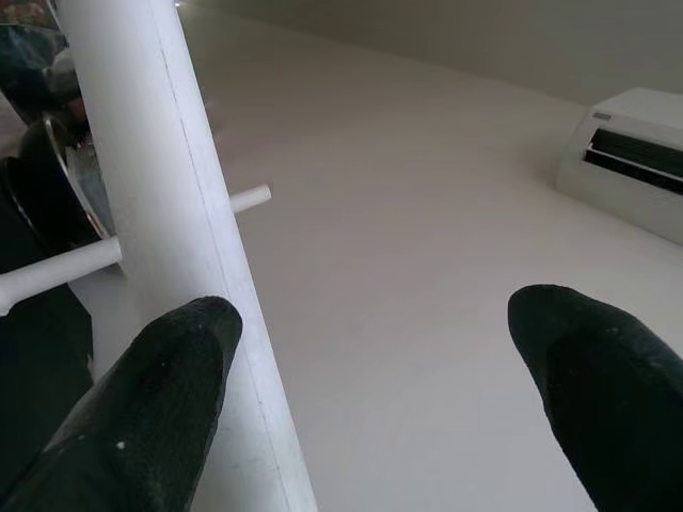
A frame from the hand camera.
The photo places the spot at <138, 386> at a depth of sixty-four millimetres.
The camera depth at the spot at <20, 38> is nine hundred sixty-seven millimetres.
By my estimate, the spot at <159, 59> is one hundred six millimetres from the camera.
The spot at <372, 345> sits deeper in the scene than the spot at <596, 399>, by seven hundred thirty-seven millimetres.
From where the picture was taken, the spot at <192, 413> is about seventy millimetres away.
